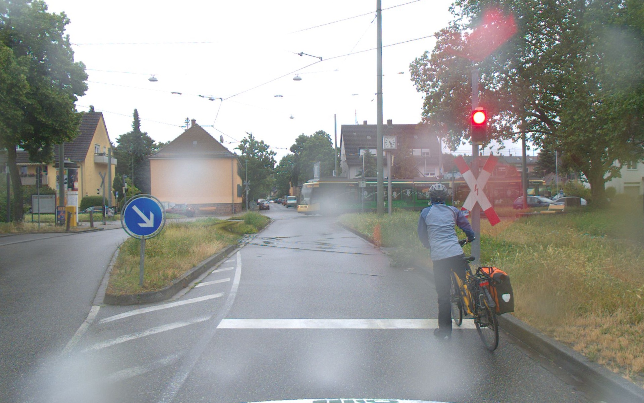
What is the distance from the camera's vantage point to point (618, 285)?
630cm

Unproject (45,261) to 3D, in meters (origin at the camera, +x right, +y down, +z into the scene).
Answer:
(-4.21, 0.90, 8.09)

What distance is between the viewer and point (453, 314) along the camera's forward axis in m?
5.95

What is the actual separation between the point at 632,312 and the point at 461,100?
30.5m

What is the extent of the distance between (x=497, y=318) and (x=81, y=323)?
6.08m

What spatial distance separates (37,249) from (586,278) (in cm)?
781

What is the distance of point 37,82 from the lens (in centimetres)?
2844

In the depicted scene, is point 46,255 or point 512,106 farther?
point 512,106

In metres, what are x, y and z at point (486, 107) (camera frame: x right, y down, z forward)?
(10.47, -5.70, 35.64)

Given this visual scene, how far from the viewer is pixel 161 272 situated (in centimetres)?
1017

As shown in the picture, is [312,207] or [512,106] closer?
[512,106]

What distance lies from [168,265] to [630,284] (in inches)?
316

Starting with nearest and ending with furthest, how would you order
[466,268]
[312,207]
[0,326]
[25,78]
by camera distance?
[466,268], [0,326], [25,78], [312,207]

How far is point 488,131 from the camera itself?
3761 centimetres

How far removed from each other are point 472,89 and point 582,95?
697 centimetres

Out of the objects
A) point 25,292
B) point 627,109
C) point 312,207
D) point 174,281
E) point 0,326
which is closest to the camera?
point 0,326

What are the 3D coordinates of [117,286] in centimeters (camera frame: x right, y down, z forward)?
(-324, 131, 837)

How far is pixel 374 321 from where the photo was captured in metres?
6.85

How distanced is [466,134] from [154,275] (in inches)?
1340

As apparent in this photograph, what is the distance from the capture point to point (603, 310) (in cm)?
644

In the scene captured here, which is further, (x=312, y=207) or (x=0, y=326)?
(x=312, y=207)

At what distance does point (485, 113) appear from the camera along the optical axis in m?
37.2

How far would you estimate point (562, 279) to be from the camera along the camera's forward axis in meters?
7.03
